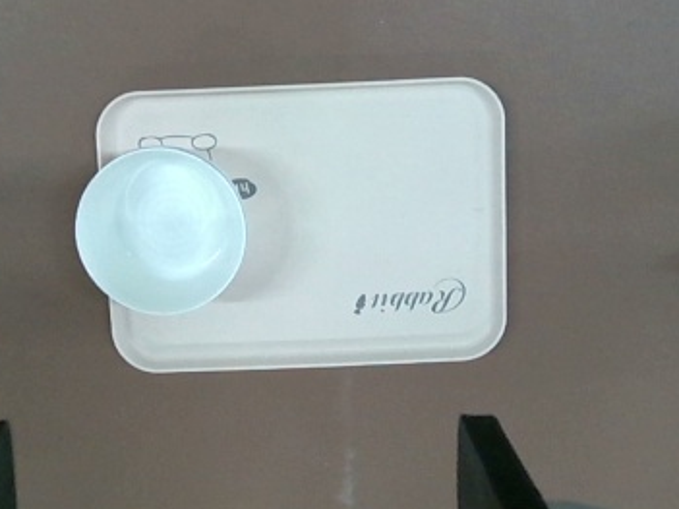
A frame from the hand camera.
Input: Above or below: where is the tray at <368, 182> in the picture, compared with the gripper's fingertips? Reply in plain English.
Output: The tray at <368, 182> appears above the gripper's fingertips in the picture.
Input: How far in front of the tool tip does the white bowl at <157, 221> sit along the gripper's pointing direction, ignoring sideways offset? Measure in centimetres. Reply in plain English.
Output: For the fingertips to be even with the white bowl at <157, 221>, the arm must advance 39.7 centimetres.
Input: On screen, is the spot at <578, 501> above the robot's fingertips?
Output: No.
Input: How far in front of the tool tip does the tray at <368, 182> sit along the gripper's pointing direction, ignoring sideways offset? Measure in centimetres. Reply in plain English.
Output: For the fingertips to be even with the tray at <368, 182>, the arm must advance 41.0 centimetres.
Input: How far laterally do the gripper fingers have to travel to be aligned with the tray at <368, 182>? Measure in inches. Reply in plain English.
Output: Taken left-right from the claw, the tray at <368, 182> is located 2.8 inches right.
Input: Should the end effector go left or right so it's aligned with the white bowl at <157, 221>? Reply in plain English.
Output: Relative to my fingers, the white bowl at <157, 221> is on my left.
